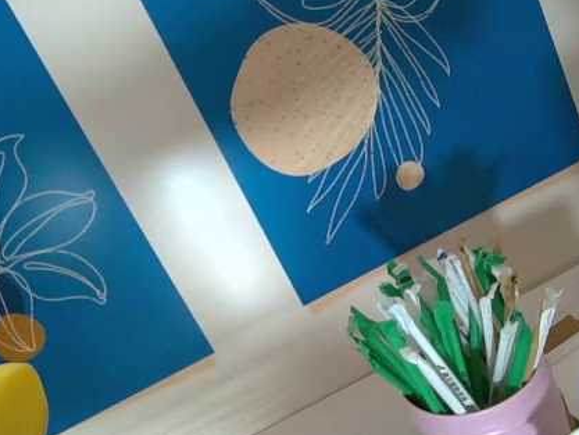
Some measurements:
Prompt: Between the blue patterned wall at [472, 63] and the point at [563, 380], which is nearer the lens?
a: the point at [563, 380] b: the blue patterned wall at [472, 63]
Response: a: the point at [563, 380]

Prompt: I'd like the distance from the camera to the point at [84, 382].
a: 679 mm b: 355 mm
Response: a: 679 mm

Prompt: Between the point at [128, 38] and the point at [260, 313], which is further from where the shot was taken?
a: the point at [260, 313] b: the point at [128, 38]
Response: a: the point at [260, 313]

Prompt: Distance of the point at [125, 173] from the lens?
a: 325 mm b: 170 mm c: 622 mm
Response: c: 622 mm

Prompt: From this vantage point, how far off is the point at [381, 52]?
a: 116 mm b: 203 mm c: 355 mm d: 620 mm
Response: d: 620 mm

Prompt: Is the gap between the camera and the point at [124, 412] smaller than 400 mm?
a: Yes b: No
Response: b: No

